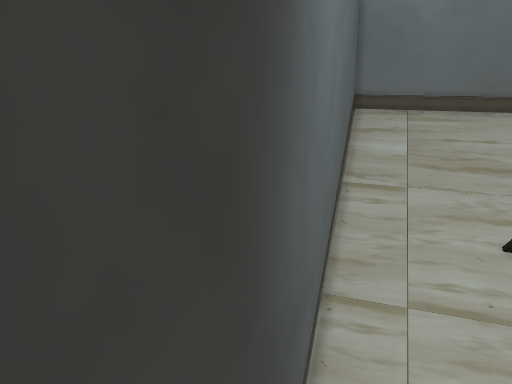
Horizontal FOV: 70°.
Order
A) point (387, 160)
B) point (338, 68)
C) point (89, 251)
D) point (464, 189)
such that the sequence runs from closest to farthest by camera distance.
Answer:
point (89, 251), point (338, 68), point (464, 189), point (387, 160)

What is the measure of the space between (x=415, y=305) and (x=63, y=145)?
4.408ft

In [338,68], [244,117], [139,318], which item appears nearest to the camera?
[139,318]

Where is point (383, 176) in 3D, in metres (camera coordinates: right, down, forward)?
(0.601, -0.073, 1.732)

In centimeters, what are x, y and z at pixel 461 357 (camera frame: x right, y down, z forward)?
(63.3, 51.0, 113.2)

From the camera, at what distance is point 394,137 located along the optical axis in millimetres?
1922

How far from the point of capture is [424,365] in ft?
3.710

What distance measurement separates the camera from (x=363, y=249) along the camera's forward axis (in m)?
1.460

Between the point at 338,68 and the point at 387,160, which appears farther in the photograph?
the point at 387,160

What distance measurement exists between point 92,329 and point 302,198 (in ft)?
1.968

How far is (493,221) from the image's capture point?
4.813 feet

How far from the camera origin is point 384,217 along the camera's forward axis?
1559 mm

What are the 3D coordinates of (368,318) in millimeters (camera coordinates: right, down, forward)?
(386, 434, 1260)

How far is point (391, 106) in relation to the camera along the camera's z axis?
208.7cm

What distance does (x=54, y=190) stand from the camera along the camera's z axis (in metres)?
0.156

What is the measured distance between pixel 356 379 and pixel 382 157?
1.071 m

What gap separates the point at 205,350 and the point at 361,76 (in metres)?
1.962

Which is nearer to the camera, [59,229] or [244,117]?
[59,229]

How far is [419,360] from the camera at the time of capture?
1.143 metres

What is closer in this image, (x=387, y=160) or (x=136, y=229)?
(x=136, y=229)

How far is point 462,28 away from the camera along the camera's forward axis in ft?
5.650

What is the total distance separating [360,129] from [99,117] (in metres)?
1.969

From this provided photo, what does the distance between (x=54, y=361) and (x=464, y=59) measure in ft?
6.973
